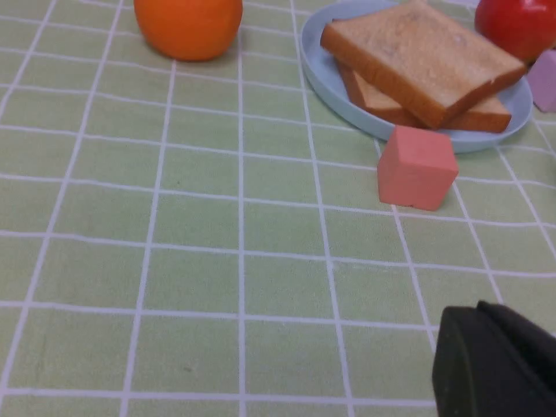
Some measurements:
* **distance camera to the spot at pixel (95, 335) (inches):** 9.0
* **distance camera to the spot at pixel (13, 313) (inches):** 8.9
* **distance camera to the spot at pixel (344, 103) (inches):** 14.3
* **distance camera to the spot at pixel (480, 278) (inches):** 11.7
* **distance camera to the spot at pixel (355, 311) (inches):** 10.4
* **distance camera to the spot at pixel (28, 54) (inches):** 14.0
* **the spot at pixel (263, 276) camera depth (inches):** 10.5
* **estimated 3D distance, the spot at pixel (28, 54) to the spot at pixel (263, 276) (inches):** 9.1
